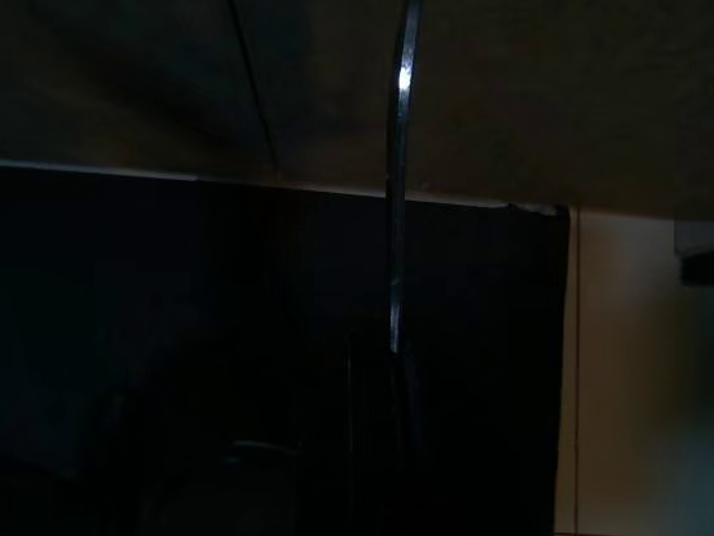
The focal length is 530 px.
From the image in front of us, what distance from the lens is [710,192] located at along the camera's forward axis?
0.515 meters

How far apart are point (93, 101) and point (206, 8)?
18.5 centimetres

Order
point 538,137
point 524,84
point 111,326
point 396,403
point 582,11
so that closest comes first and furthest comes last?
point 396,403 < point 582,11 < point 524,84 < point 538,137 < point 111,326

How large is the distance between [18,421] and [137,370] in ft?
0.511

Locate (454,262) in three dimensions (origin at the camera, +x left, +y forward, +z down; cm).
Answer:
(-12.3, 66.3, -0.8)

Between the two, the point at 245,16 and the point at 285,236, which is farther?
the point at 285,236

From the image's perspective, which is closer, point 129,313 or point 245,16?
point 245,16

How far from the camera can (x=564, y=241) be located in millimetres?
677

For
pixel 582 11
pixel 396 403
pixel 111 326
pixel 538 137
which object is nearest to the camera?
pixel 396 403

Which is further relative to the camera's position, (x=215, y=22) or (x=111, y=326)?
(x=111, y=326)

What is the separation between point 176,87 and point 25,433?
50.1cm

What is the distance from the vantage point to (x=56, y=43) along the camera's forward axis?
32.0 cm

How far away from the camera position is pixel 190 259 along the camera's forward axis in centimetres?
65.2

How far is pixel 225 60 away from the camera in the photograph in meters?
0.328

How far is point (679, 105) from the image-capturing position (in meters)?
0.346

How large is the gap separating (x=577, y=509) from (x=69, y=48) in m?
0.731

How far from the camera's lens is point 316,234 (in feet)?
2.157

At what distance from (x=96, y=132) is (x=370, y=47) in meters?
0.321

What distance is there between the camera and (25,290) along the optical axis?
2.123 ft

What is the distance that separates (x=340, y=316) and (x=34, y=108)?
0.388 meters

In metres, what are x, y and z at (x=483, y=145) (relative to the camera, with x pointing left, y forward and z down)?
(-0.106, 0.438, -0.104)

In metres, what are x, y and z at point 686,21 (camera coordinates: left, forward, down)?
(-0.166, 0.263, -0.125)

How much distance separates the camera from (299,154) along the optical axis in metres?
0.506
